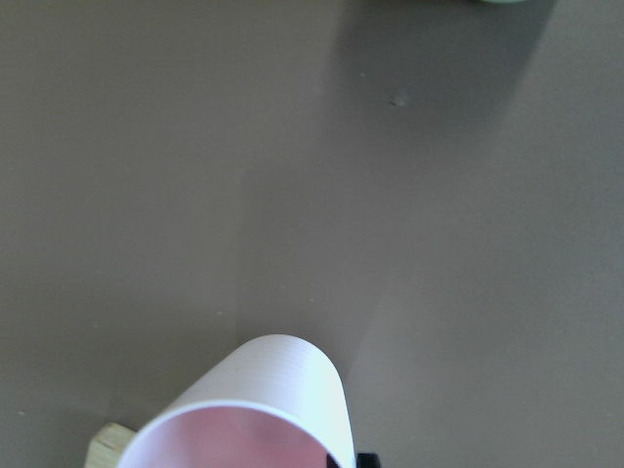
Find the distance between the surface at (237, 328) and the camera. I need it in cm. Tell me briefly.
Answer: Measured from the camera, the surface at (237, 328) is 23 cm away.
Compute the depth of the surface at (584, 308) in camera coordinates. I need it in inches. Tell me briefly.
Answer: Seen from the camera, the surface at (584, 308) lies at a depth of 8 in.
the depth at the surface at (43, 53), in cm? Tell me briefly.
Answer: The surface at (43, 53) appears at a camera distance of 22 cm.
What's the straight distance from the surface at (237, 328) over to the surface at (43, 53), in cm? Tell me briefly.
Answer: The surface at (237, 328) and the surface at (43, 53) are 17 cm apart.
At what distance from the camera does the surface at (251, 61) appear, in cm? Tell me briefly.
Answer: The surface at (251, 61) sits 20 cm from the camera.
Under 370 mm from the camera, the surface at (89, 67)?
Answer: Yes
